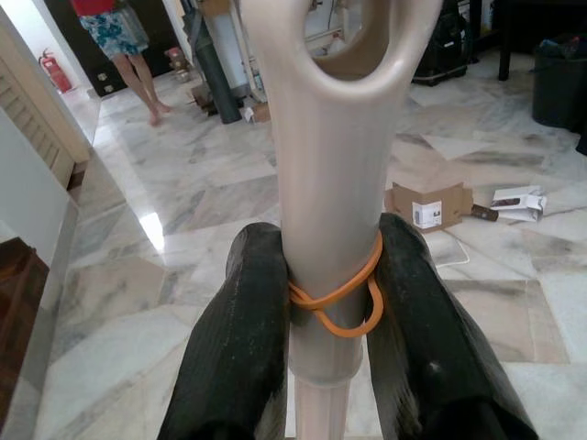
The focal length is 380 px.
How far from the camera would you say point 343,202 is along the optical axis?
0.07 m

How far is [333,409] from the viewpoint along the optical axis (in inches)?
4.84

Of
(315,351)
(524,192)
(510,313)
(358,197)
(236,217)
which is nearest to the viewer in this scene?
(358,197)

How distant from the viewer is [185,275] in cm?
127.8

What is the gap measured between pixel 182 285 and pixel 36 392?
18.58 inches

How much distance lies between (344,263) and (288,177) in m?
0.02

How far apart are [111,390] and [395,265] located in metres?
1.14

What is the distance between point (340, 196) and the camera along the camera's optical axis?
0.214 feet

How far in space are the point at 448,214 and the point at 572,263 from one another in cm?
33.3

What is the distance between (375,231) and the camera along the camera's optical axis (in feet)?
0.25

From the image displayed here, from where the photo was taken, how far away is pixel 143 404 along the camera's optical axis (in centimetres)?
93.5

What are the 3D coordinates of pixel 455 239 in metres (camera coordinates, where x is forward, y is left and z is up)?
(1.130, -0.487, -0.066)

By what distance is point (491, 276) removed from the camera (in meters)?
1.00

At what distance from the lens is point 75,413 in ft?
3.16

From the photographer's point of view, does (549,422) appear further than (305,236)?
Yes

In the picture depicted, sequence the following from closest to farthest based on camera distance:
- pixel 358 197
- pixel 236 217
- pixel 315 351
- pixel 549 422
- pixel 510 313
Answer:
pixel 358 197 → pixel 315 351 → pixel 549 422 → pixel 510 313 → pixel 236 217

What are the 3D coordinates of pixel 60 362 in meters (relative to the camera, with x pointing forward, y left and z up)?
(1.107, 0.691, -0.429)

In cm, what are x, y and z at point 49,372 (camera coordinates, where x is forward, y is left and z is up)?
(108.9, 71.5, -45.1)

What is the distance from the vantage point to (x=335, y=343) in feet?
0.29

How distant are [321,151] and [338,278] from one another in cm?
2.7

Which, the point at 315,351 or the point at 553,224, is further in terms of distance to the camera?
the point at 553,224

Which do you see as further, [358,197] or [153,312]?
[153,312]
